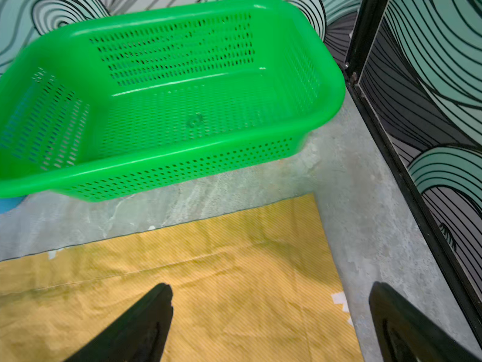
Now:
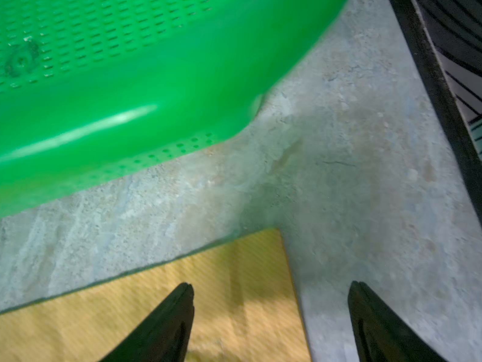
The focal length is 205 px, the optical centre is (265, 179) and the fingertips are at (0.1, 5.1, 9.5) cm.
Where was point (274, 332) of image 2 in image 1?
[311, 238]
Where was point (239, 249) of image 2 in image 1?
[294, 202]
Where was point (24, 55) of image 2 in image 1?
[196, 119]
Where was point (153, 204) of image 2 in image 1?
[252, 182]
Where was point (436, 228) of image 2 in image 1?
[384, 199]
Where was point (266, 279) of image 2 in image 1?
[307, 214]
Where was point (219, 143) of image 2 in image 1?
[283, 158]
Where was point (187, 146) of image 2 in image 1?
[271, 157]
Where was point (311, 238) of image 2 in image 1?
[327, 199]
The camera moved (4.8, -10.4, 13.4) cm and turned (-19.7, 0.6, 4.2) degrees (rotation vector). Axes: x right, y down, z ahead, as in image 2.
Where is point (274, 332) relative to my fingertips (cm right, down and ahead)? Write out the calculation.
Match in image 1: (311, 238)
Lens distortion: small
Without the rotation = (311, 238) rotated by (19.7, -0.6, -4.2) degrees = (309, 163)
Parallax in y = 163 - 332 = -169 px
Pixels from centre = 163 - 179 = -16 px
Depth = (focal length × move down - pixels from centre × move ahead) / parallax = (205 × (-10.4) - (-16) × 13.4) / (-169) = (-2132 - (-214.4)) / (-169) = -1917.6 / (-169) = 11.3 cm
Right of the camera ≈ 0.5 cm
Down from the camera ≈ 7.9 cm
Offset = (right, down, depth) - fingertips = (0.5, 7.9, 11.3) - (0.1, 5.1, 9.5) = (0.4, 2.8, 1.8) cm
Would the fingertips close on that exact spot? no
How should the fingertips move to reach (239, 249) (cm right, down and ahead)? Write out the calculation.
Match in image 1: (294, 202)
Lens distortion: small
Without the rotation = (294, 202) rotated by (19.7, -0.6, -4.2) degrees = (291, 128)
Parallax in y = 128 - 249 = -121 px
Pixels from centre = 128 - 179 = -51 px
Depth = (focal length × move down - pixels from centre × move ahead) / parallax = (205 × (-10.4) - (-51) × 13.4) / (-121) = (-2132 - (-683.4)) / (-121) = -1448.6 / (-121) = 12.0 cm
Right of the camera ≈ -1.6 cm
Down from the camera ≈ 3.8 cm
Offset = (right, down, depth) - fingertips = (-1.6, 3.8, 12.0) - (0.1, 5.1, 9.5) = (-1.7, -1.3, 2.5) cm
Would the fingertips close on that exact spot? no
